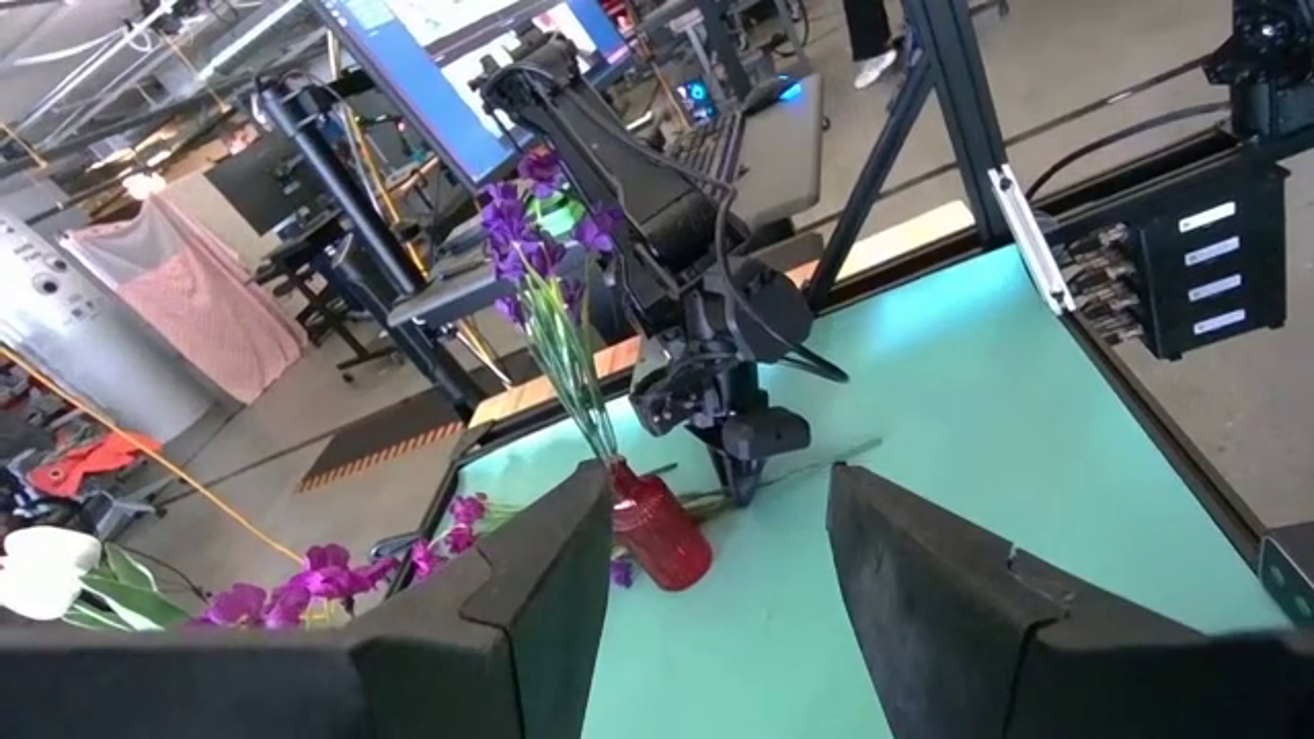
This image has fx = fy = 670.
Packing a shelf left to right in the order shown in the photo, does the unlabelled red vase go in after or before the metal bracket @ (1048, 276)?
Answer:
Before
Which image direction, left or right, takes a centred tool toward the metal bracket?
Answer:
Right
